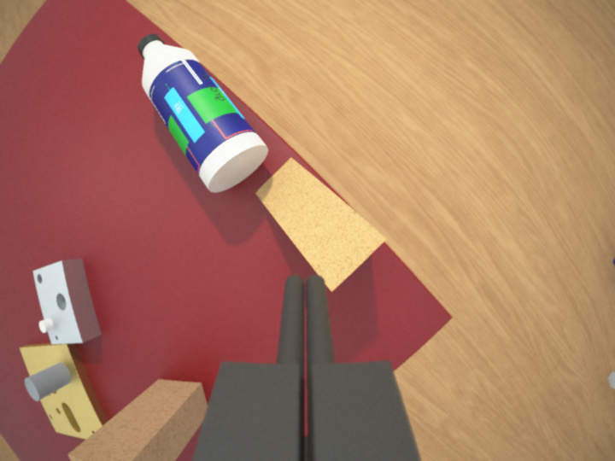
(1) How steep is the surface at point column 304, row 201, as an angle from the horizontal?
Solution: 40°
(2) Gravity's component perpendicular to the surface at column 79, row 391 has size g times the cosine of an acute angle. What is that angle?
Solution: 1°
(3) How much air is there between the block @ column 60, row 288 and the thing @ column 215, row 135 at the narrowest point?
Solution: 0.21 meters
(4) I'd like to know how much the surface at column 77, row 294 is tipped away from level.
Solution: 90°
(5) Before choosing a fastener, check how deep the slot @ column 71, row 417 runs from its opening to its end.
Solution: 0.01 meters
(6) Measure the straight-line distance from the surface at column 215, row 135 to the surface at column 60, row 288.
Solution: 0.27 meters
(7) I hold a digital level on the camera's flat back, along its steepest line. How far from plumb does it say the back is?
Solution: 85°
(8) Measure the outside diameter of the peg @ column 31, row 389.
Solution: 0.03 meters
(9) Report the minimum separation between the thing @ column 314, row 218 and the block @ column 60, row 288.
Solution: 0.25 meters
